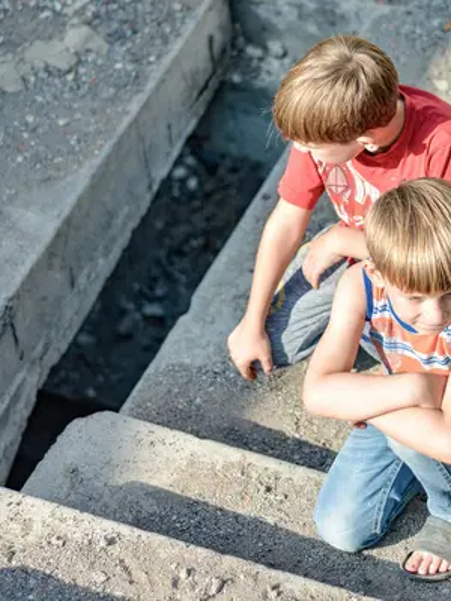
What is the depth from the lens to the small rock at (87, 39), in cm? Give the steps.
Edges: (62, 42), (105, 41)
Physical span across the view ≈ 14.6 cm
Span in the image = √((105 - 62)² + (42 - 41)²) = 43 px
Focal length ≈ 1140 px
Distance from the camera = focal length · physical span / span in the image = 1140 · 14.6 / 43 = 387.1 cm
